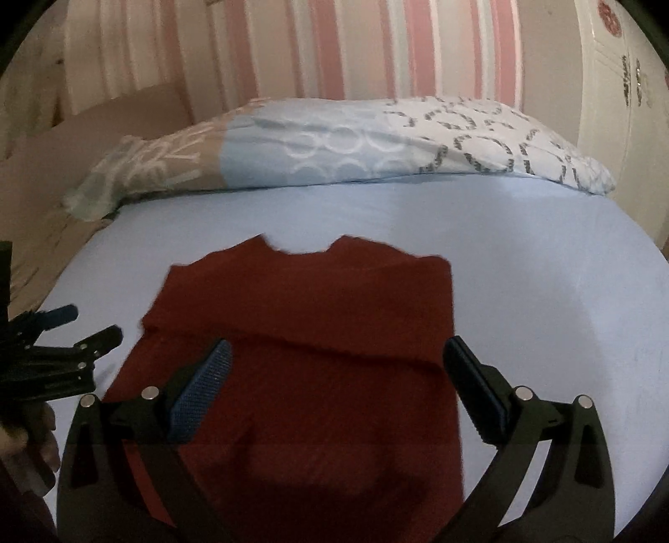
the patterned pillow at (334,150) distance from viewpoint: 57 centimeters
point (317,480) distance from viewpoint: 16 centimeters
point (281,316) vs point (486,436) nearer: Point (486,436)
